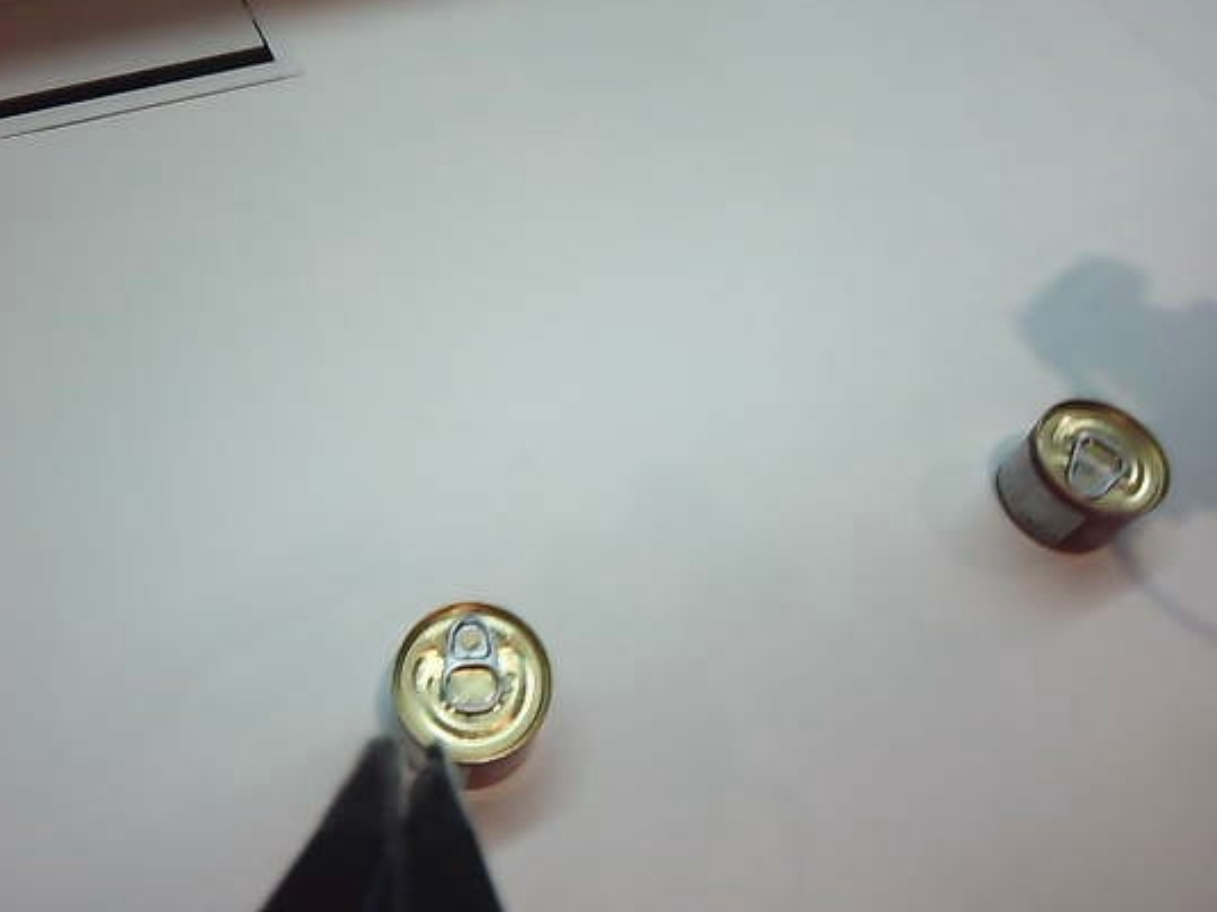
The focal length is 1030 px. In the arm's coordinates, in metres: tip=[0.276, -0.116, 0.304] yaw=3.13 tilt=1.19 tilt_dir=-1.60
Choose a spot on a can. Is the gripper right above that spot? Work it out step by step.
Can: at (1088, 469)
Going straight down, the gripper lands: below the picture
Gap right in the picture ≈ 0.256 m
Gap up in the picture ≈ 0.210 m
Picture right, in the arm's axes = (cos(yaw), sin(yaw)) = (cos(3.13), sin(3.13)) = (-1.000, 0.012)
Picture up, in the arm's axes = (-sin(yaw), cos(yaw)) = (-0.012, -1.000)
Move = gap right × picture right + gap up × picture up = 0.256 × (-1.000, 0.012) + 0.210 × (-0.012, -1.000) = (-0.259, -0.207) m
Target = tip + move = (0.276, -0.116) + (-0.259, -0.207) = (0.017, -0.323) m
Length of the move = √((-0.259)² + (-0.207)²) = 0.332 m
Lined up (within 0.02 m)? 0.332 ≥ 0.02, so no
